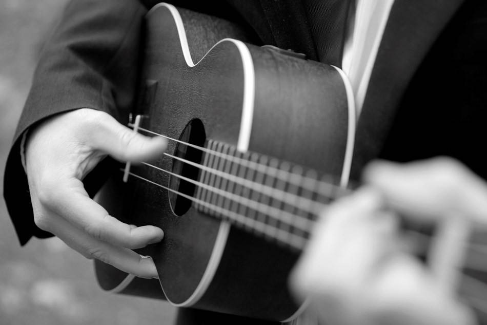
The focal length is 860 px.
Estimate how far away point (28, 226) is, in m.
0.70
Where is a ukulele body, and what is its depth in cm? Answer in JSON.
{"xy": [236, 119], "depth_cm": 52.8}
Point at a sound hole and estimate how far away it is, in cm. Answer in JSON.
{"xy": [185, 168], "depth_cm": 59.6}
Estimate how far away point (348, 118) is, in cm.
53.3
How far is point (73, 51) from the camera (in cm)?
68.7
